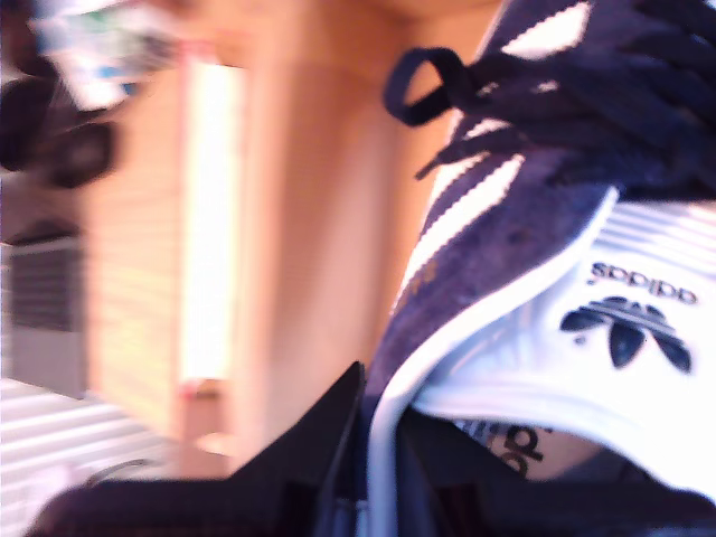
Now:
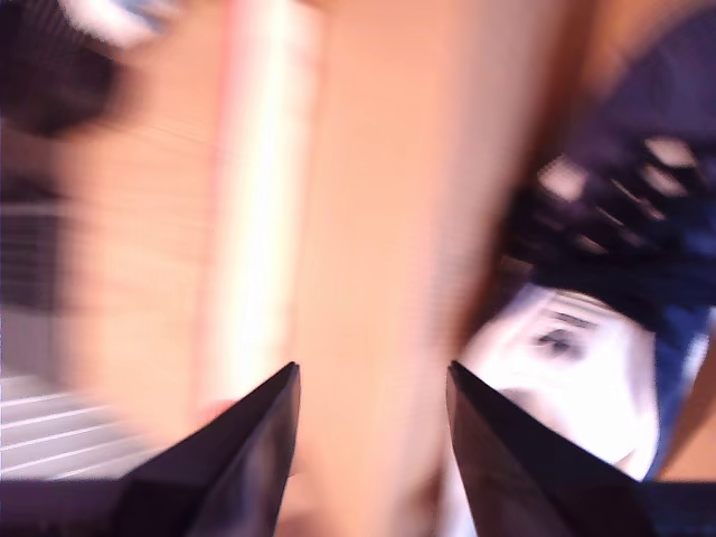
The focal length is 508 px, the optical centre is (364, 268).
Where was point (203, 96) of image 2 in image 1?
[167, 142]
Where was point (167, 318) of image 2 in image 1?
[151, 324]
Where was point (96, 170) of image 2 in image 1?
[96, 209]
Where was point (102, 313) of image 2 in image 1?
[105, 327]
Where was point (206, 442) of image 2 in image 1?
on the gripper
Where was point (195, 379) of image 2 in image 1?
[173, 372]
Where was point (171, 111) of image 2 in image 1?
[146, 155]
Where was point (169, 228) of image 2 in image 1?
[149, 251]
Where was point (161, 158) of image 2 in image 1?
[141, 194]
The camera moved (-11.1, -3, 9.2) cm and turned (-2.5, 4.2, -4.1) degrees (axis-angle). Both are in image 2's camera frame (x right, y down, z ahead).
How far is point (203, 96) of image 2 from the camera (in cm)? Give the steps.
In image 1: (167, 142)
Lens distortion: small
With the camera's turn undone = (167, 142) rotated by (2.5, -4.2, 4.1) degrees = (131, 98)
Shift in x = 131 - 203 = -72 px
Pixels from centre = 131 - 364 = -233 px
Depth = (focal length * move right - pixels from centre * move ahead) / shift = (508 * (-11.1) - (-233) * 9.2) / (-72) = (-5638.8 - (-2143.6)) / (-72) = -3495.2 / (-72) = 48.5 cm
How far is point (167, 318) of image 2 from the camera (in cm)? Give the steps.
In image 1: (151, 324)
Lens distortion: small
With the camera's turn undone = (151, 324) rotated by (2.5, -4.2, 4.1) degrees = (104, 286)
Shift in x = 104 - 167 = -63 px
Pixels from centre = 104 - 364 = -260 px
Depth = (focal length * move right - pixels from centre * move ahead) / shift = (508 * (-11.1) - (-260) * 9.2) / (-63) = (-5638.8 - (-2392)) / (-63) = -3246.8 / (-63) = 51.5 cm
